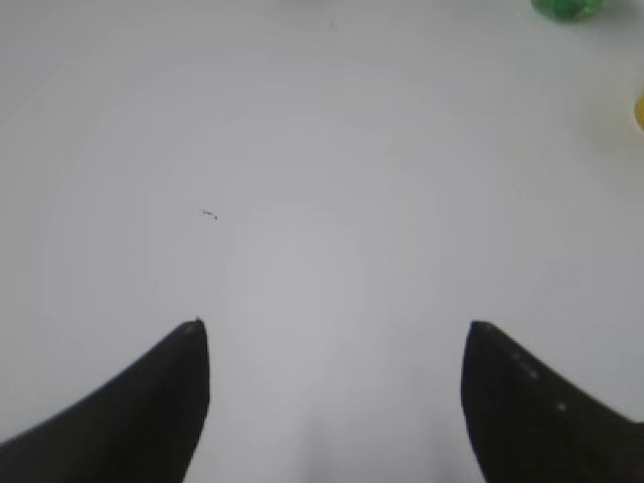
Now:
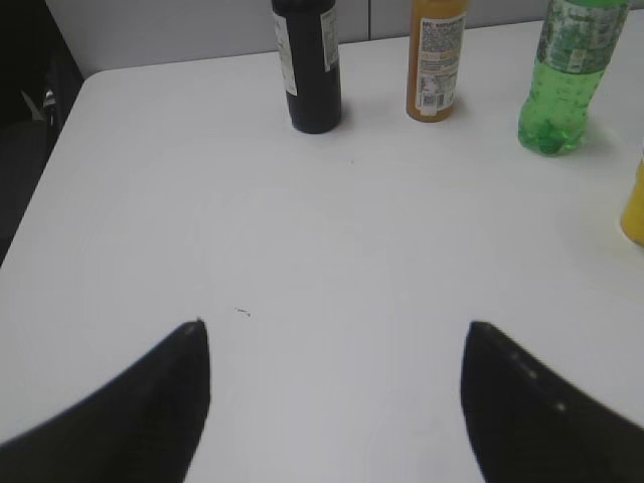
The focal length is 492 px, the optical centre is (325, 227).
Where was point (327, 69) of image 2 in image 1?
out of view
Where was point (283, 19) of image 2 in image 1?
out of view
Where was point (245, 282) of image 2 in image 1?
[209, 181]
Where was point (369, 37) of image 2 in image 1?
out of view
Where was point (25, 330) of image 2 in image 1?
out of view
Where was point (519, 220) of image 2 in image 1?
[523, 106]
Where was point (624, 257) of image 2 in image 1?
[636, 150]
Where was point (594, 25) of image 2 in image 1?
out of view
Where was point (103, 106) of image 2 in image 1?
out of view
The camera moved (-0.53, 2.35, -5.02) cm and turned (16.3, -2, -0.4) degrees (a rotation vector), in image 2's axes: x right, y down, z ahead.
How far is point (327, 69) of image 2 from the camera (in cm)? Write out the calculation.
In image 1: out of view, so can't triangulate
Depth by eye ≈ 49.1 cm
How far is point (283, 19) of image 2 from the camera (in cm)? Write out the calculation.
In image 1: out of view, so can't triangulate
Depth by eye ≈ 45.5 cm
